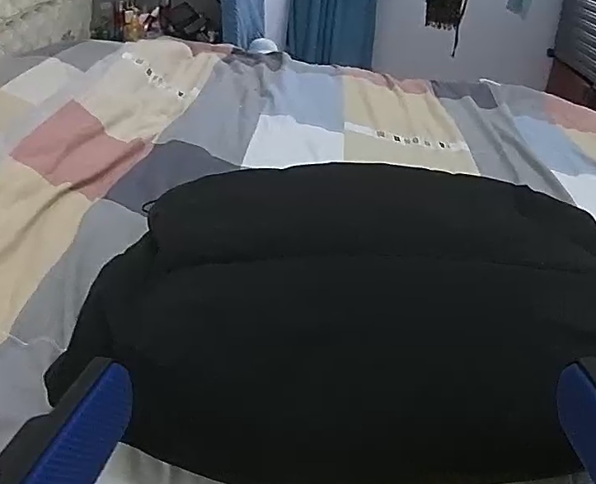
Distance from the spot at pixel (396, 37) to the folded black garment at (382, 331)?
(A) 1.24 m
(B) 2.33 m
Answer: B
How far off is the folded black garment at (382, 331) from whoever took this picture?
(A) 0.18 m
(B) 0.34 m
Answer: B
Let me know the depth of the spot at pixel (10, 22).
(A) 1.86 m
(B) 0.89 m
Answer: B
